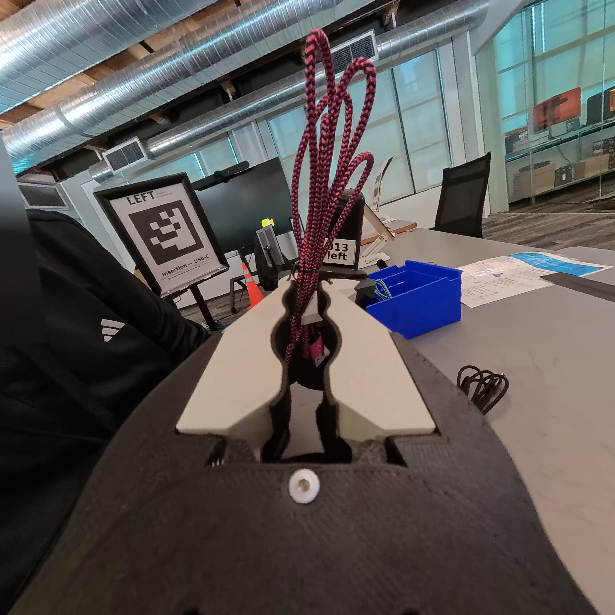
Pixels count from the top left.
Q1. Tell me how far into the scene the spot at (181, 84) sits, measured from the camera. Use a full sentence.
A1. The distance between the lens and the spot at (181, 84) is 283 centimetres.

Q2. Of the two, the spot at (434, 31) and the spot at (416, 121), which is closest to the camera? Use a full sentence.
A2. Of the two, the spot at (434, 31) and the spot at (416, 121), the one nearest the camera is the spot at (434, 31).

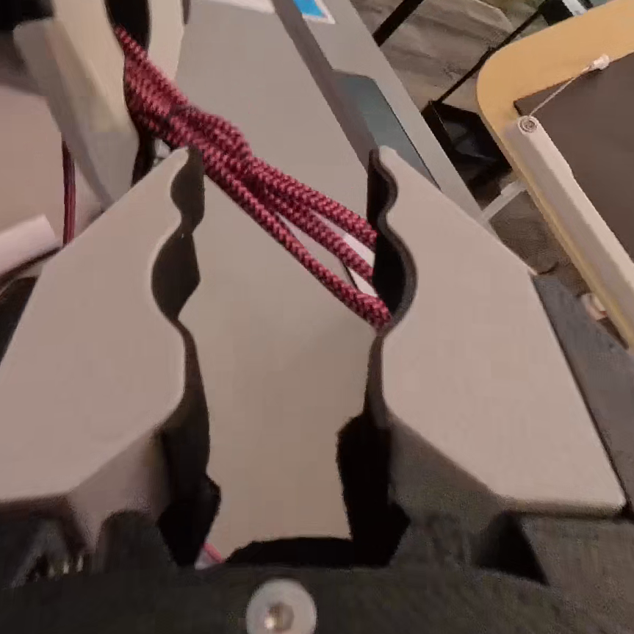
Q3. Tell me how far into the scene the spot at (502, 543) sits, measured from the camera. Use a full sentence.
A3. The distance between the lens and the spot at (502, 543) is 7 centimetres.

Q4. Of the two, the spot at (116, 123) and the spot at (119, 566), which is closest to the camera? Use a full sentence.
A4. Of the two, the spot at (116, 123) and the spot at (119, 566), the one nearest the camera is the spot at (119, 566).

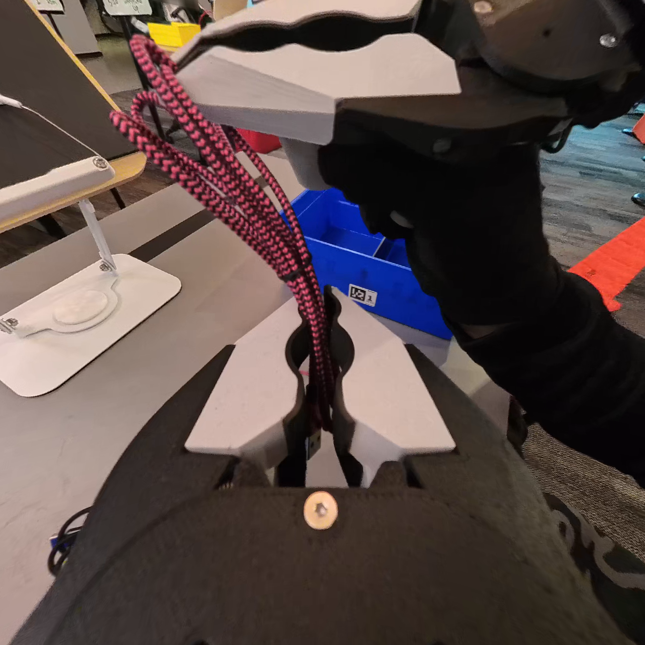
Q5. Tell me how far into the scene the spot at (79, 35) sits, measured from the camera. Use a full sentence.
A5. The distance between the lens and the spot at (79, 35) is 386 centimetres.

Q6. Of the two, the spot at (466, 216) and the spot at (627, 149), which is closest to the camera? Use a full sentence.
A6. Of the two, the spot at (466, 216) and the spot at (627, 149), the one nearest the camera is the spot at (466, 216).

